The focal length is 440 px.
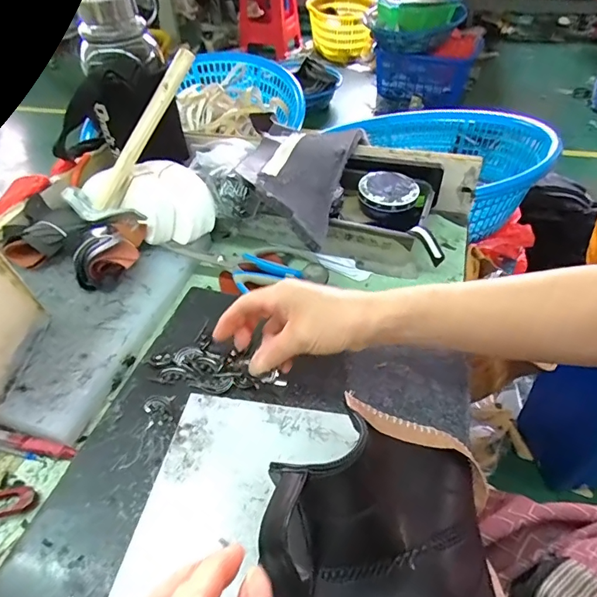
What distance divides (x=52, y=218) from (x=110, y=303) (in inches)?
7.17

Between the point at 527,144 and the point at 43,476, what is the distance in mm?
991

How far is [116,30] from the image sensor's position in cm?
54.5

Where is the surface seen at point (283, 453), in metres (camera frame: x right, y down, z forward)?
(-0.011, 0.116, 0.333)

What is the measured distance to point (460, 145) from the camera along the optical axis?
1.05 meters

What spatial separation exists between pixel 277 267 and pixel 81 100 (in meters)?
0.32

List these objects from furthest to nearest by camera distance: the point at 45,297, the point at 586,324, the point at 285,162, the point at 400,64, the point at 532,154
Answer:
1. the point at 400,64
2. the point at 532,154
3. the point at 285,162
4. the point at 45,297
5. the point at 586,324

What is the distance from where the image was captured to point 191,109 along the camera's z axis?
1.10m

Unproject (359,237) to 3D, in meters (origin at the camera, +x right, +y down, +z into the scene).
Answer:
(0.074, -0.073, 0.536)

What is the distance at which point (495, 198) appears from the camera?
2.339 feet

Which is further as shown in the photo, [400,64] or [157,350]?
[400,64]

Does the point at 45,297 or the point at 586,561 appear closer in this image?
the point at 586,561

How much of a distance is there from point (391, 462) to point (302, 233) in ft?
0.83

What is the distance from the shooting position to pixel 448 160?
0.60 meters

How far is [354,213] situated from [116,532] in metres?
0.42

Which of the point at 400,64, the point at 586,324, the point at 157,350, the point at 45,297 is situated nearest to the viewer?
the point at 586,324

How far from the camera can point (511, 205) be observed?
762 mm

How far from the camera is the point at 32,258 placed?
0.53 meters

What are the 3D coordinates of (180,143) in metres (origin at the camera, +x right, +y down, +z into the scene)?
(-0.173, -0.228, 0.652)

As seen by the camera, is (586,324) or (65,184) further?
(65,184)

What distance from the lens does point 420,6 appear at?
2.41 m

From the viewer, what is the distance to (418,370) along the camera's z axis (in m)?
0.41

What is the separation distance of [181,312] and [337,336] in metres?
0.21
